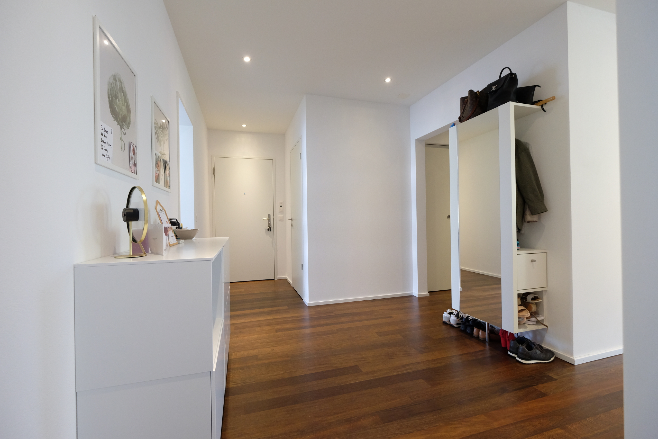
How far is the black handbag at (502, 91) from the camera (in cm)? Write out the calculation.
Endpoints: (508, 67), (485, 110)
Physical size ≈ 37.4 cm
Apparent size = √((508 - 485)² + (110 - 67)²) = 49 px
Focal length ≈ 270 px
Depth = focal length · physical size / apparent size = 270 · 37.4 / 49 = 206.1 cm
